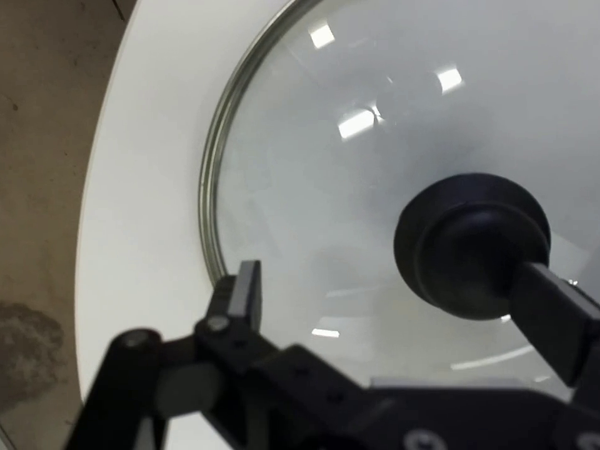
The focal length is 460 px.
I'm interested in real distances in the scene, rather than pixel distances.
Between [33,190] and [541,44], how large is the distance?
1.209 metres

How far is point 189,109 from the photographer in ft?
0.763

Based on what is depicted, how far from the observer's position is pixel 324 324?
0.253 meters

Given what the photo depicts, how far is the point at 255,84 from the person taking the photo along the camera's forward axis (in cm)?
22.2

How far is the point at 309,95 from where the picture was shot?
0.220m

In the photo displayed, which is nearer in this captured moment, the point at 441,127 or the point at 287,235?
the point at 441,127

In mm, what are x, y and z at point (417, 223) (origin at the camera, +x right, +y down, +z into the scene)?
(46, -1, 179)

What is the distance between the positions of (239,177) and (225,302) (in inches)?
4.65

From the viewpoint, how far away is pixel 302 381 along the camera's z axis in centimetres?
8.9

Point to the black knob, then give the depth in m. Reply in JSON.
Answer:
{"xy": [470, 250], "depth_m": 0.168}

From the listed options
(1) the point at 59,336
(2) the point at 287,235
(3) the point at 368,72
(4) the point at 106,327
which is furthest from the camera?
(1) the point at 59,336

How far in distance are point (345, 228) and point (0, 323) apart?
4.446 feet

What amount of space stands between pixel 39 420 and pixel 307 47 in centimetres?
149.6

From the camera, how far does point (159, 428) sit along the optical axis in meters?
0.095

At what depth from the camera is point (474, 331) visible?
0.239m

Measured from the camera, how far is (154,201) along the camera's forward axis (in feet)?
0.824

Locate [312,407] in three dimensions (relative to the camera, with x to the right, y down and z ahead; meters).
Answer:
(0.002, 0.033, 0.082)

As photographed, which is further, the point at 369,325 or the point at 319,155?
the point at 369,325
